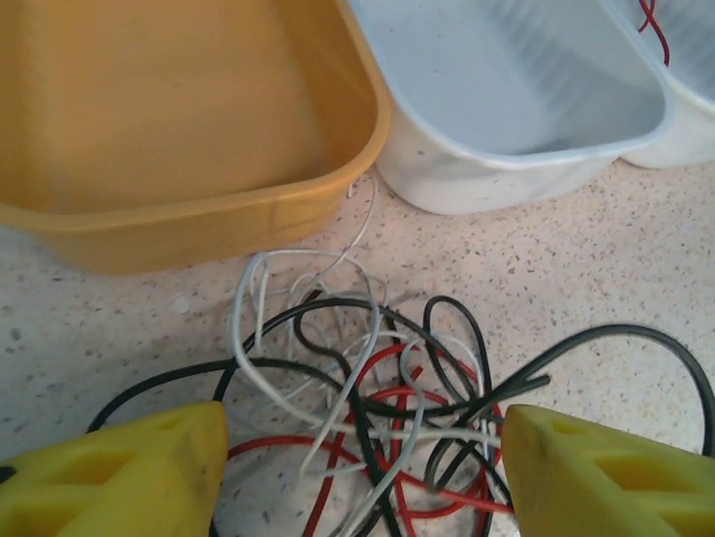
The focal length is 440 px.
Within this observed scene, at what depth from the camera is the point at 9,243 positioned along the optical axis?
0.19 meters

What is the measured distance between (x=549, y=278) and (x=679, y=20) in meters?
0.29

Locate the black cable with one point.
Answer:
[626, 329]

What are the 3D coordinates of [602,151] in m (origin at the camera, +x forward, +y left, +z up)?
(0.196, -0.112, 0.053)

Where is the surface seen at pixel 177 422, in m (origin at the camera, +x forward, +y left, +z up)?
(0.081, 0.034, -0.029)

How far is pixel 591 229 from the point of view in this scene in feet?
0.86

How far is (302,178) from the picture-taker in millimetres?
232

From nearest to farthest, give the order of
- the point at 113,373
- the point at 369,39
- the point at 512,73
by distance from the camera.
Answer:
the point at 113,373, the point at 369,39, the point at 512,73

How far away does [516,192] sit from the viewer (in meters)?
0.22

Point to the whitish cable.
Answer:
(235, 324)

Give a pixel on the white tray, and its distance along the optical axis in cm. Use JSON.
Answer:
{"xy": [514, 101], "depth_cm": 29.6}

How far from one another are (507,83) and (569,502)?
300mm

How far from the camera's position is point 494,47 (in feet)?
1.04

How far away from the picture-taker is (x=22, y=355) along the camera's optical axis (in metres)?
0.17

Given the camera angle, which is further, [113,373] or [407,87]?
[407,87]

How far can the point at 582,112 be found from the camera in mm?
274

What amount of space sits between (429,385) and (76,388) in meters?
0.15

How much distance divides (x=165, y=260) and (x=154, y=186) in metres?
0.05

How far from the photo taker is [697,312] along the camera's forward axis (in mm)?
251

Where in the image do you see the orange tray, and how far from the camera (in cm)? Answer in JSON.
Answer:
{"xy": [168, 112], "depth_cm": 23.4}

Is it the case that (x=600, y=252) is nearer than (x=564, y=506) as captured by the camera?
No
